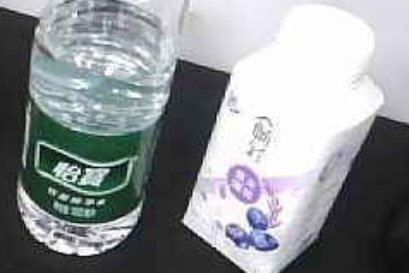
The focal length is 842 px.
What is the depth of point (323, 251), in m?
0.411
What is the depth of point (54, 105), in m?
0.334
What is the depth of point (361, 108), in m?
0.350
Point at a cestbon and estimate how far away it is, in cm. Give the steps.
Location: (97, 72)
Opposite edges: (34, 42), (175, 72)
Span in pixels = sqrt((175 - 34)^2 + (72 - 42)^2) = 144 px
Real span: about 5.8 cm
Depth = focal length * real span / span in pixels = 842 * 5.8 / 144 = 33.9 cm
